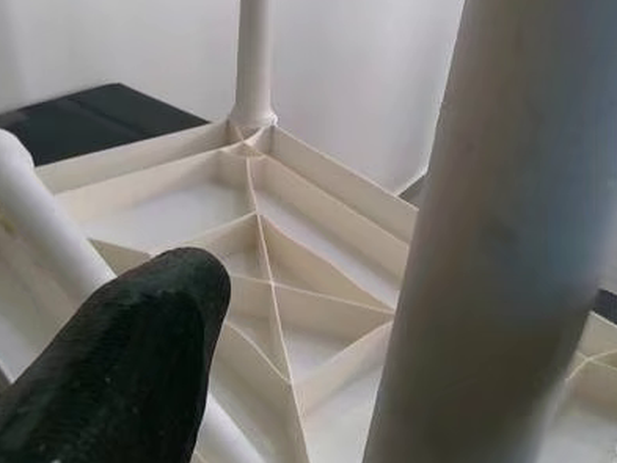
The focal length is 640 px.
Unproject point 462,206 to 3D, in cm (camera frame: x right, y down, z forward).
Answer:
(1.9, -0.3, 7.9)

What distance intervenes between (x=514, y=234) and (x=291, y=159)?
22.55 inches

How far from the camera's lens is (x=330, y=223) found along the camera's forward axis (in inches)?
22.47

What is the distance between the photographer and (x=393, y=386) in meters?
0.097

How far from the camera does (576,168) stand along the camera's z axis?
2.86 inches

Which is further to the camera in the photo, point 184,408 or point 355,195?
point 355,195

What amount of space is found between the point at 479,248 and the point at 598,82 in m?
0.025

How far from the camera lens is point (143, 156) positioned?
1.979ft

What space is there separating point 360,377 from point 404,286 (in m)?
0.319

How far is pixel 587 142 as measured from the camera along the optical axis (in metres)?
0.071

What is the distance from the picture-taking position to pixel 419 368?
0.091 metres

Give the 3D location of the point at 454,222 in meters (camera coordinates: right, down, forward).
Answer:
(0.019, -0.001, 0.081)

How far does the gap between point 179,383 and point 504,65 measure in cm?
5.4

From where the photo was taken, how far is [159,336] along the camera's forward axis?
0.078 metres

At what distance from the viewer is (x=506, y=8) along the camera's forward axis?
69mm

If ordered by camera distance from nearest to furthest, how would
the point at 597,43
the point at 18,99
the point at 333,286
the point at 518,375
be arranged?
the point at 597,43 → the point at 518,375 → the point at 333,286 → the point at 18,99

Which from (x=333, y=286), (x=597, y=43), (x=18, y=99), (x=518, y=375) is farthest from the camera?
(x=18, y=99)

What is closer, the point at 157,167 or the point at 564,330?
the point at 564,330

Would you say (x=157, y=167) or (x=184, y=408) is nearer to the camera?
(x=184, y=408)

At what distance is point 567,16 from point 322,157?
22.08 inches

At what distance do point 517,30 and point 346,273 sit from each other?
0.403 metres

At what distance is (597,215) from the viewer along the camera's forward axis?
77mm

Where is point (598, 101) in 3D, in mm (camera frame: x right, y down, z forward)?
(33, -15, 69)
